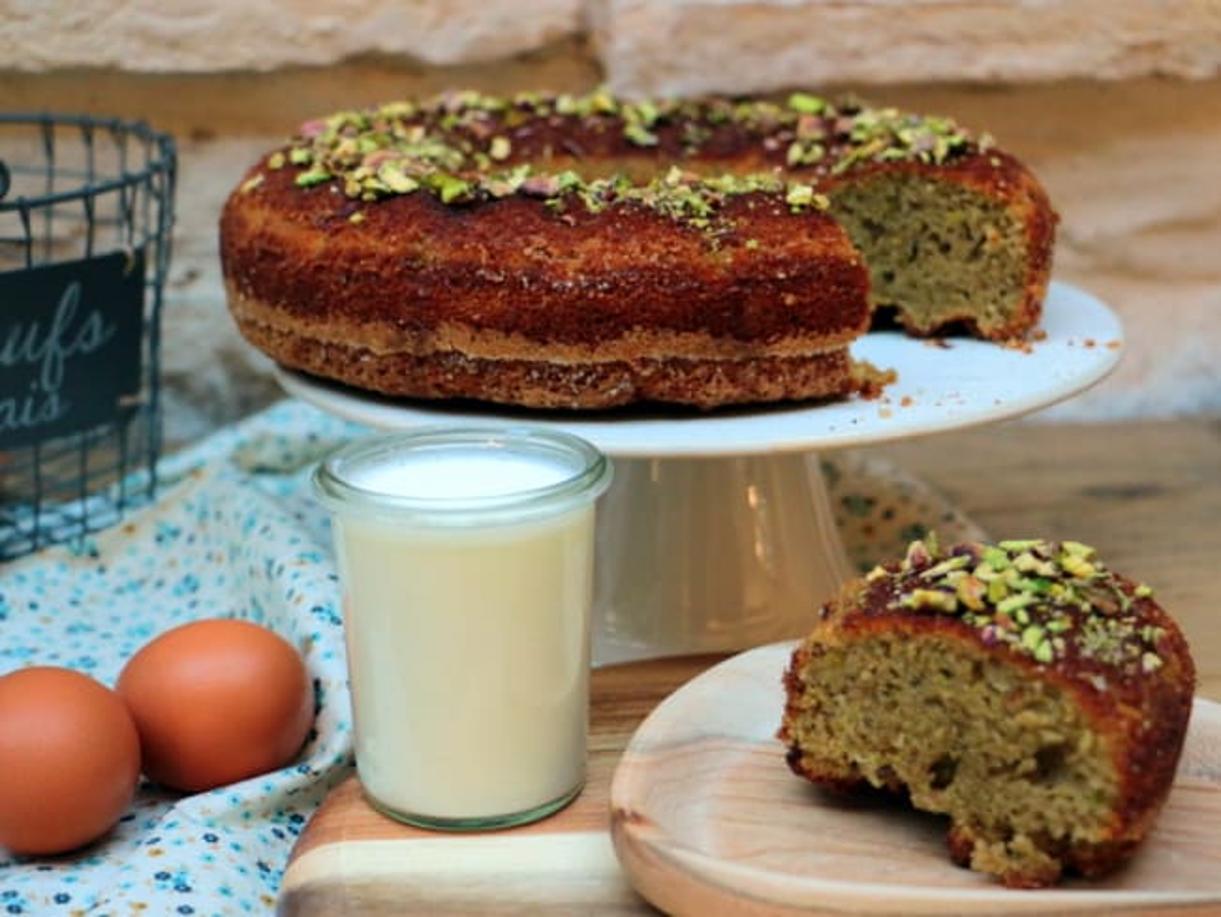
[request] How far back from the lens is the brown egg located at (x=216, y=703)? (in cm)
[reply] 66.0cm
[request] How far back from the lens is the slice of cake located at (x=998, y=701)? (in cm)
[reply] 58.9cm
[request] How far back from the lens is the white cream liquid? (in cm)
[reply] 62.2cm
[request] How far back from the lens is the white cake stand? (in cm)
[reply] 77.5cm
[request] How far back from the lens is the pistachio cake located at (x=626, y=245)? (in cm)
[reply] 72.0cm
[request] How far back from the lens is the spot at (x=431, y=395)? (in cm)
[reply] 74.1cm
